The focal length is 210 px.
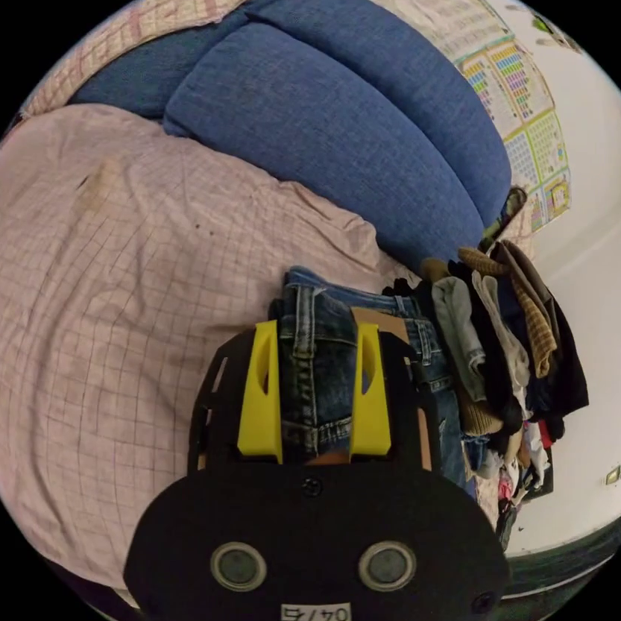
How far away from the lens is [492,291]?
27.8cm

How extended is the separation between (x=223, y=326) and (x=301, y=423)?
17.2 cm

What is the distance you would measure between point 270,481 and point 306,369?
0.14 meters

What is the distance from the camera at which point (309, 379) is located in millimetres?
175

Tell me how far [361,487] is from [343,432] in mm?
136

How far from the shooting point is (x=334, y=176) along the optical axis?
1.515ft

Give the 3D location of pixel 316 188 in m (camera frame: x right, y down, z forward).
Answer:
(0.010, -0.305, 0.482)

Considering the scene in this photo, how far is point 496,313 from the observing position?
0.831 feet

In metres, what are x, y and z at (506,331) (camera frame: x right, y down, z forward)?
(0.306, 0.027, 0.238)

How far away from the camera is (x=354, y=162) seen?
0.44 meters

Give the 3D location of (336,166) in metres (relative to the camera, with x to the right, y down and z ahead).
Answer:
(0.057, -0.352, 0.446)

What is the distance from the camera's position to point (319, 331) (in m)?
0.20

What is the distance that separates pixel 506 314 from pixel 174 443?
500mm

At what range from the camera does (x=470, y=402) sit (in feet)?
0.89

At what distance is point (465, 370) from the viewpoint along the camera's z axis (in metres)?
0.28

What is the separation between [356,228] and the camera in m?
0.51
